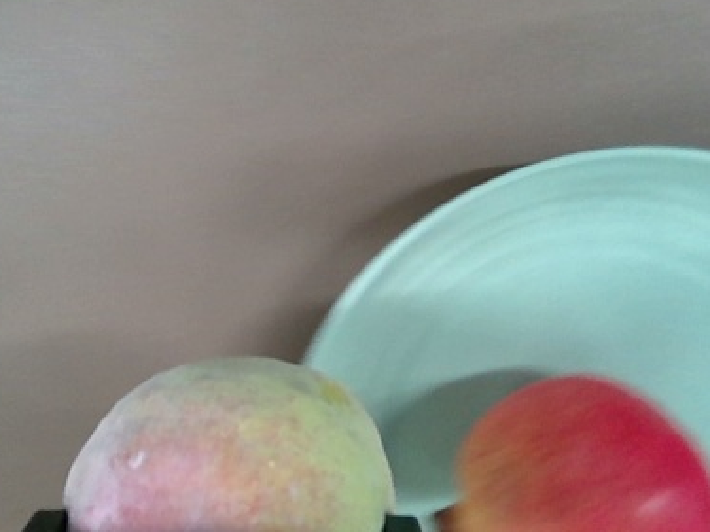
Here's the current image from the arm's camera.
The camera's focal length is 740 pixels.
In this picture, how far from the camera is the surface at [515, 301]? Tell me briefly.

Roughly 0.270 metres from the viewpoint.

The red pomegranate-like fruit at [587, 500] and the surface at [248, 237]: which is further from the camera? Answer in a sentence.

I think the surface at [248, 237].

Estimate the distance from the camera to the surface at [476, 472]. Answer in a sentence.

Its depth is about 0.237 metres.

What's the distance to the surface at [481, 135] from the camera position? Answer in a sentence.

The camera is 0.263 metres from the surface at [481, 135].

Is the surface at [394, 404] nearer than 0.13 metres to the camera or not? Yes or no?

No.

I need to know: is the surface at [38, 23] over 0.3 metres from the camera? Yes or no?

No.

